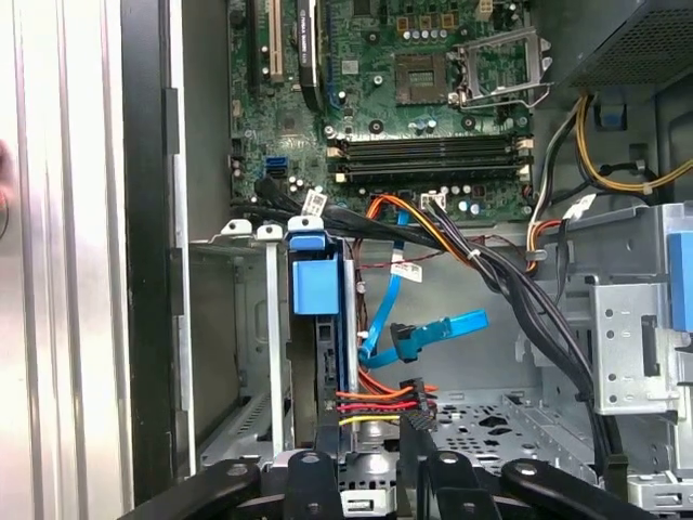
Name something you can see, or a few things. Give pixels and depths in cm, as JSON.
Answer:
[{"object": "drive cage", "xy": [233, 359], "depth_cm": 34.7}]

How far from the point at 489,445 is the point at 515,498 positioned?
0.18 metres

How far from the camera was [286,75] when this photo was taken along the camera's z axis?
0.35 meters

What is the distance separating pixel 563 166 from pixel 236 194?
10.55 inches

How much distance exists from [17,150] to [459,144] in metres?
0.39

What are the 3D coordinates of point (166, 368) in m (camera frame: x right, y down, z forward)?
(-0.081, 0.047, 0.195)

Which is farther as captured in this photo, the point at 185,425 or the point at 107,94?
the point at 107,94

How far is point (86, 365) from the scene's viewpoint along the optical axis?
14.78 inches

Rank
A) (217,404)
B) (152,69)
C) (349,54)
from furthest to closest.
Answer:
(349,54) > (217,404) > (152,69)

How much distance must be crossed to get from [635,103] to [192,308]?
0.38 metres

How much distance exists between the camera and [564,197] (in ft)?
1.14

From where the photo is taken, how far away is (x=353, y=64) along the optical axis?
352 mm

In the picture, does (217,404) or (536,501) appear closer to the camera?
(536,501)

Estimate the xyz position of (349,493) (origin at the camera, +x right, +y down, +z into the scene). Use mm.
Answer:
(2, 105, 197)

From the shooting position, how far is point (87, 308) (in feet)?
1.24

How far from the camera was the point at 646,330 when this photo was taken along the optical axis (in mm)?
199

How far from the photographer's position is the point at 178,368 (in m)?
0.20

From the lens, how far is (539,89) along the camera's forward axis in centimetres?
32.4
